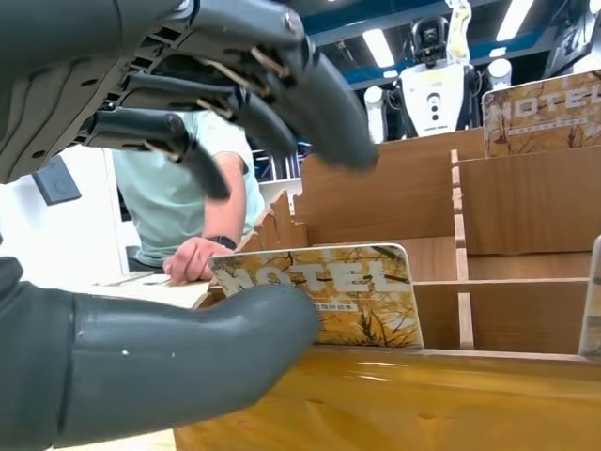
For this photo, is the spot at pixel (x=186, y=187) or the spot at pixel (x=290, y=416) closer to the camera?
It looks like the spot at pixel (x=290, y=416) is nearer.
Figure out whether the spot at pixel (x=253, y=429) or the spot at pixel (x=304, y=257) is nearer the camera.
It looks like the spot at pixel (x=304, y=257) is nearer.
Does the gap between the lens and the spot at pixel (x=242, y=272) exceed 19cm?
No
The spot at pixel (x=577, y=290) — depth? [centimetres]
About 12.8cm.
